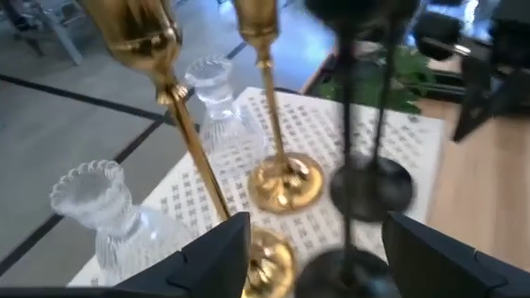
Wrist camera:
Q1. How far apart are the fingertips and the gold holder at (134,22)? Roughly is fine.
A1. roughly 9 centimetres

